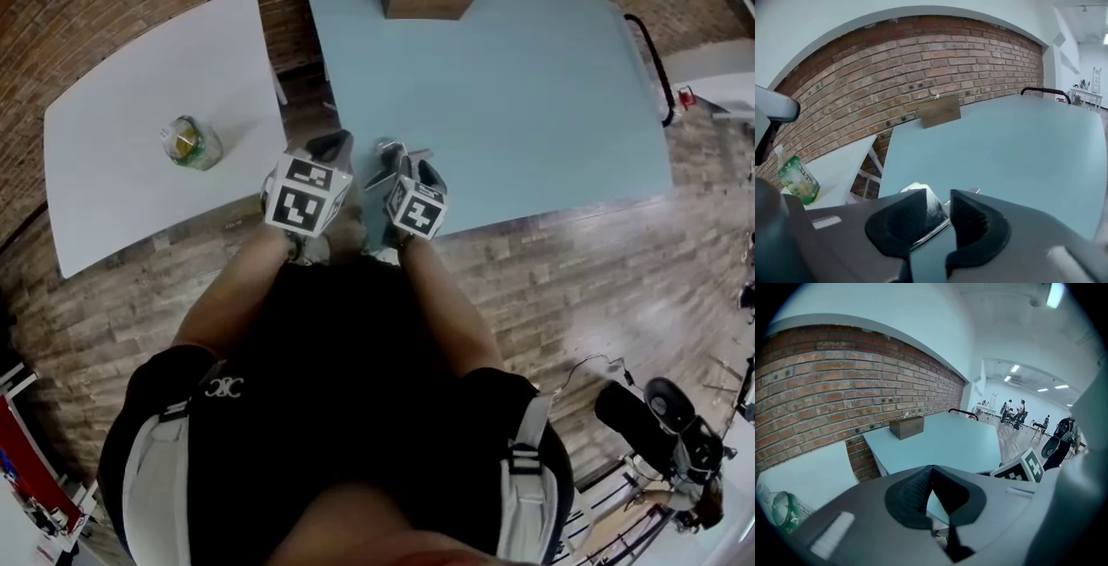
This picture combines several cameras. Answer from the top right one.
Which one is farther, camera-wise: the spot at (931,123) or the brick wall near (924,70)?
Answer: brick wall near (924,70)
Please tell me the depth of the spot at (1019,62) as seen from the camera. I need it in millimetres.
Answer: 667
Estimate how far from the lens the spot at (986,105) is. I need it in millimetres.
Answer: 593
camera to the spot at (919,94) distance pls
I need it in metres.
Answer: 0.617
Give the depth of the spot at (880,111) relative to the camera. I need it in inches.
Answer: 23.4
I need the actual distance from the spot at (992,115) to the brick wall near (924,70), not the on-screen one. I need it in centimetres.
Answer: 47.9
